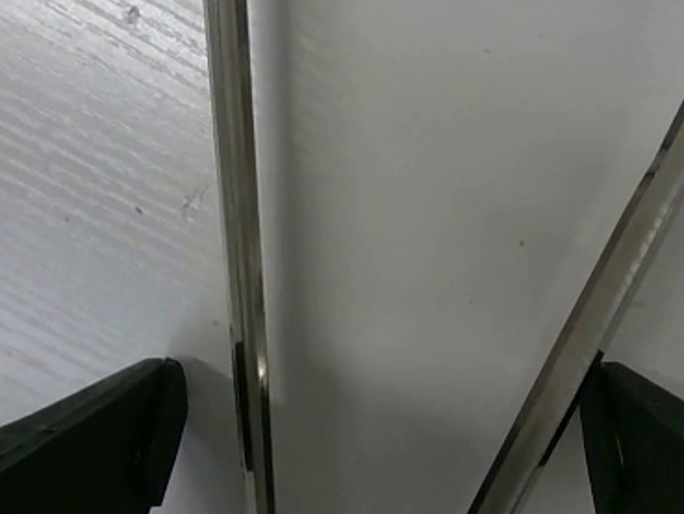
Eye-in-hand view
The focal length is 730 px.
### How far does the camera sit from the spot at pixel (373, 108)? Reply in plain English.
The depth is 143mm.

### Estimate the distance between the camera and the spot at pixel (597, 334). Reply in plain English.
Looks like 145mm.

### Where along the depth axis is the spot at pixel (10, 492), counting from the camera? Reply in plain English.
Approximately 95mm.

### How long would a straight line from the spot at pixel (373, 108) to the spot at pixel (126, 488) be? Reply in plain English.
approx 83mm

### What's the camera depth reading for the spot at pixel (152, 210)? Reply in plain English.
Its depth is about 150mm.

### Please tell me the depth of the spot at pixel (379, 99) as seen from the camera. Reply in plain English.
Approximately 143mm.

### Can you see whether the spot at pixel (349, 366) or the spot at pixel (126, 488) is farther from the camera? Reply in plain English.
The spot at pixel (349, 366) is further.

